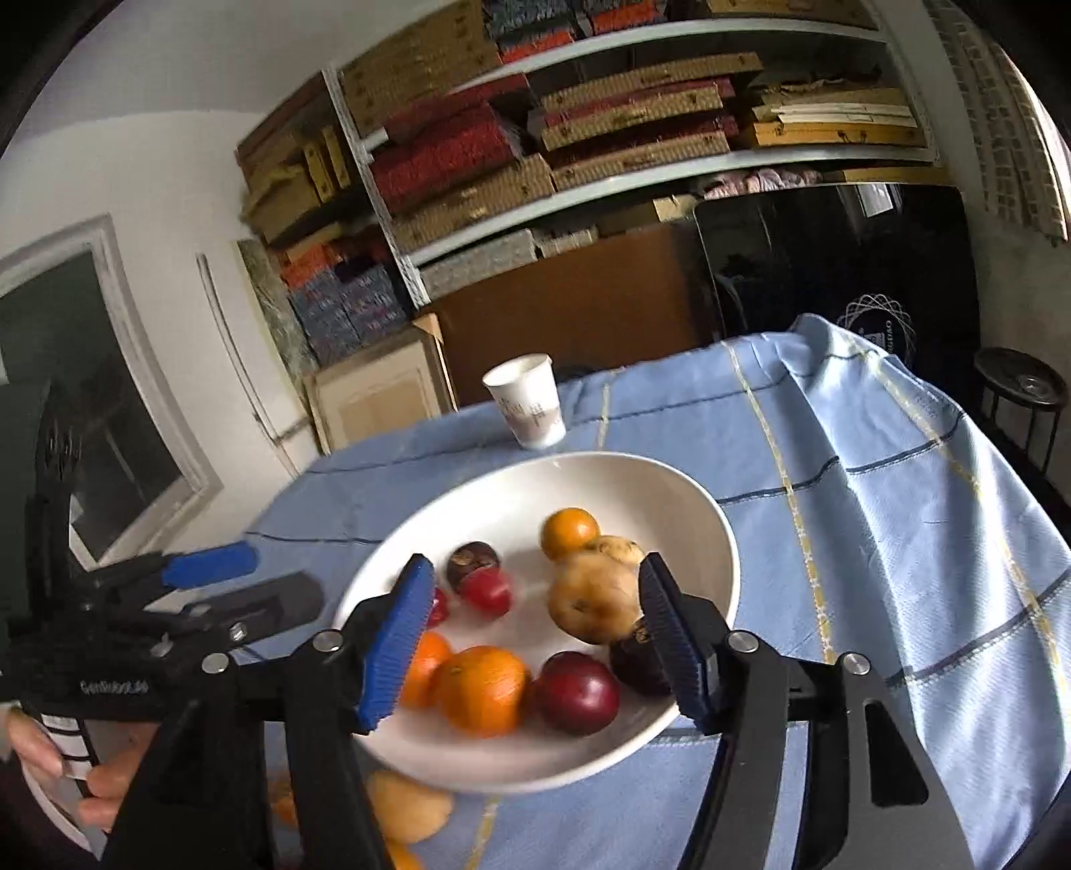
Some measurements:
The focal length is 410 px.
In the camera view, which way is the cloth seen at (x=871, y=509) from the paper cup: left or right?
Right.
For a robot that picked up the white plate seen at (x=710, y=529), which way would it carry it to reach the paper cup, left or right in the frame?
Left.
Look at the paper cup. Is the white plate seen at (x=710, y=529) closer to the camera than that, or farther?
Closer.
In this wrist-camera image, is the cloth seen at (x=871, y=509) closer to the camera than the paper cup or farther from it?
Closer.
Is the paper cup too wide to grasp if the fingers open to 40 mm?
Yes.
